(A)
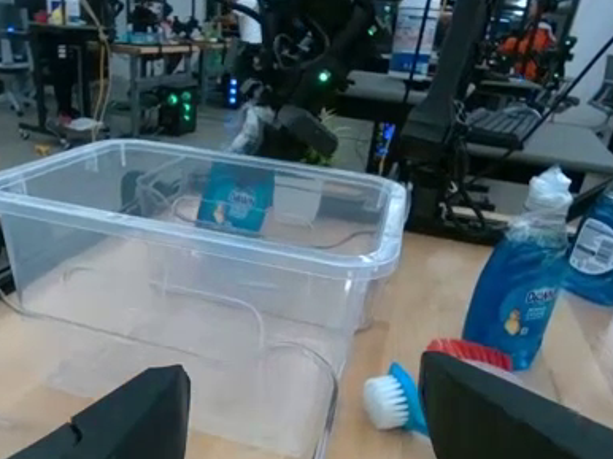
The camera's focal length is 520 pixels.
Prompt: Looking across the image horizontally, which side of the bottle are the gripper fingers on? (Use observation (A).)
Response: left

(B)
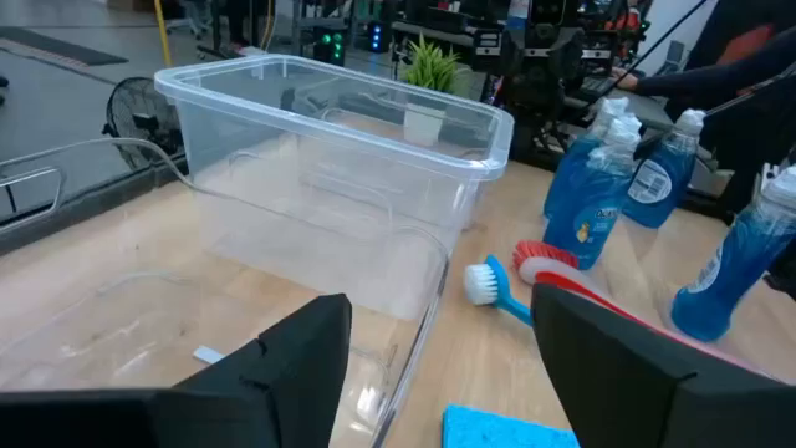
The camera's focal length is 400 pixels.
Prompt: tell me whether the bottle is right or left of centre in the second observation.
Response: right

